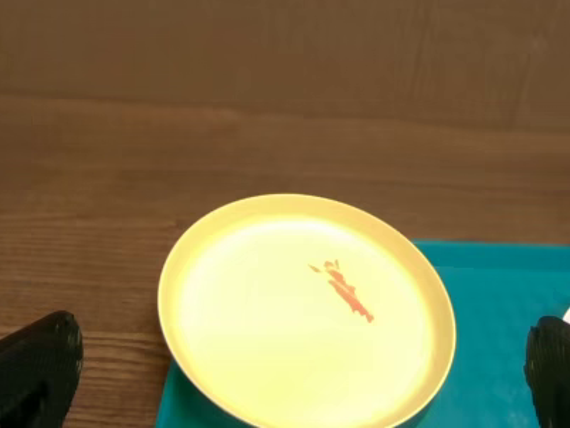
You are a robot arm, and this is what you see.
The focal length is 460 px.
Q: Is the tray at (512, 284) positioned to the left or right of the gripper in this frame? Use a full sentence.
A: The lateral correction needed for the tray at (512, 284) is to the right.
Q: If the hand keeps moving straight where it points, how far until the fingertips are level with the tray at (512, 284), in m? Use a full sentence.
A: Looking down the gripper's axis, the fingertips are behind the tray at (512, 284) by 0.214 meters.
